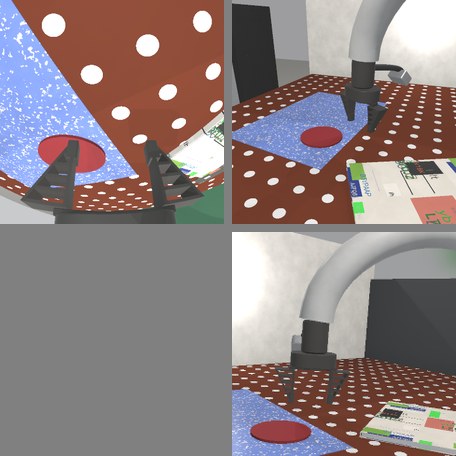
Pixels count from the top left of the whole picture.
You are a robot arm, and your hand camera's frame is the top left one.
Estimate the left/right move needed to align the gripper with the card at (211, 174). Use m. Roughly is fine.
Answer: right: 0.25m
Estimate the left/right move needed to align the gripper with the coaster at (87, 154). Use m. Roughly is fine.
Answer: left: 0.03m
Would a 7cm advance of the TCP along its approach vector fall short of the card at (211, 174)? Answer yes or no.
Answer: no
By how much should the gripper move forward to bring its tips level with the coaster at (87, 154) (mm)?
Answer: 27mm
